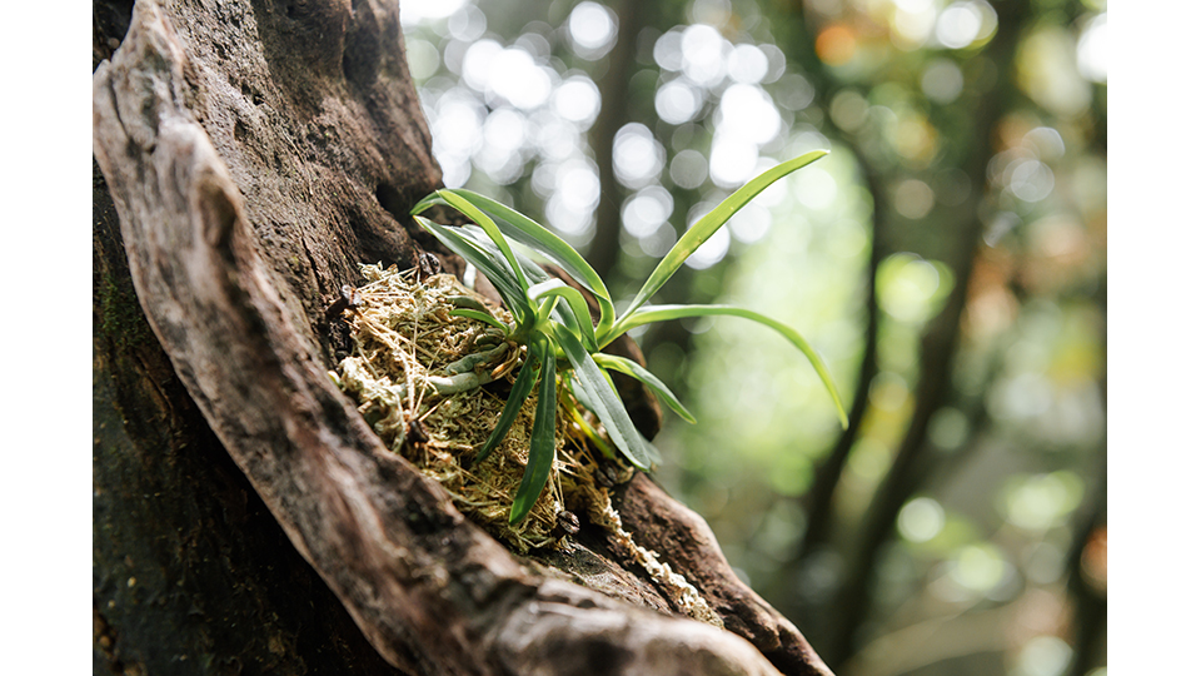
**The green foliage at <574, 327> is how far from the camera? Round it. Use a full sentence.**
The green foliage at <574, 327> sits 19 cm from the camera.

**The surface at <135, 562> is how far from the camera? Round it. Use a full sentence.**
The surface at <135, 562> sits 16 cm from the camera.

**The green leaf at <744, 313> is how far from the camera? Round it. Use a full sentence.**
The green leaf at <744, 313> sits 22 cm from the camera.

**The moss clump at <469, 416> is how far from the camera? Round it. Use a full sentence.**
The moss clump at <469, 416> sits 18 cm from the camera.

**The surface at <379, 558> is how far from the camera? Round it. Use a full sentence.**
The surface at <379, 558> sits 13 cm from the camera.

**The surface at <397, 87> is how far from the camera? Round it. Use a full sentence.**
The surface at <397, 87> sits 26 cm from the camera.

